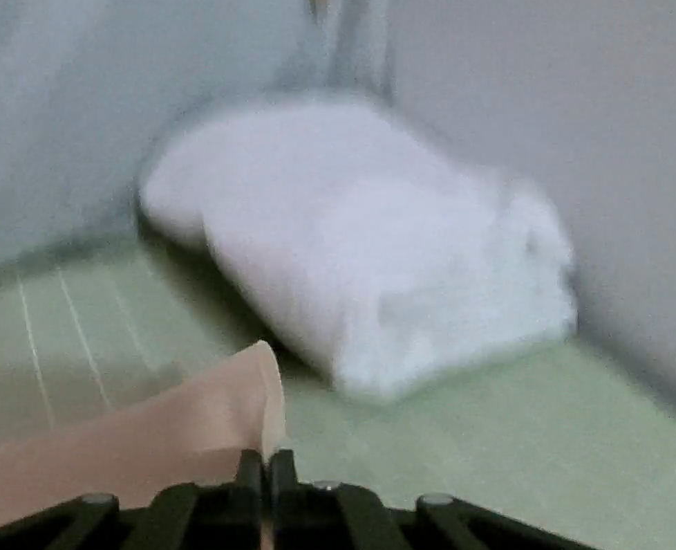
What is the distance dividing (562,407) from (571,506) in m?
0.082

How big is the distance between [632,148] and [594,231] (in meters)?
0.078

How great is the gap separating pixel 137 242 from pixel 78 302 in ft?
0.387

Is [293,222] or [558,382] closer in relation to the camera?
[293,222]

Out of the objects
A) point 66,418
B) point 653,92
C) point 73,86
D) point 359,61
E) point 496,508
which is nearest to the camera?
point 496,508

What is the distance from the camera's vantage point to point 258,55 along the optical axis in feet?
1.589

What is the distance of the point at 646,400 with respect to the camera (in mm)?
311

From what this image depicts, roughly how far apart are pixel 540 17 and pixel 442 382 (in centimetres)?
31.4

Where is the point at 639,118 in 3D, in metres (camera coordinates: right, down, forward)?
(0.234, -0.124, 0.337)

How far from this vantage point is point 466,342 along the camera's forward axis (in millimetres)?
318

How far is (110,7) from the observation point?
0.362 m

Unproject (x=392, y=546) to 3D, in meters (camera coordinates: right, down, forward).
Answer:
(0.009, 0.039, 0.069)

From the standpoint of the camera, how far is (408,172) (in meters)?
0.285

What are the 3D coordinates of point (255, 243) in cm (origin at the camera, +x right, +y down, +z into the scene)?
(-4.4, -1.7, 27.7)

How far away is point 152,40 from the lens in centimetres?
40.2

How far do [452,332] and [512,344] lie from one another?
2.76 inches

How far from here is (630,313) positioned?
37.9cm

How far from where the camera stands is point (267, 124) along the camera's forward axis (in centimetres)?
40.1

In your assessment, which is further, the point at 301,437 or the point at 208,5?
the point at 208,5

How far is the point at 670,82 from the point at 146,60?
0.425m

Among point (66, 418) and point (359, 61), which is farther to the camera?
point (359, 61)

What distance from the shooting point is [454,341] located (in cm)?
31.1

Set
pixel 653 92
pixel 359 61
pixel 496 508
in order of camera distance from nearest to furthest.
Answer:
pixel 496 508, pixel 653 92, pixel 359 61
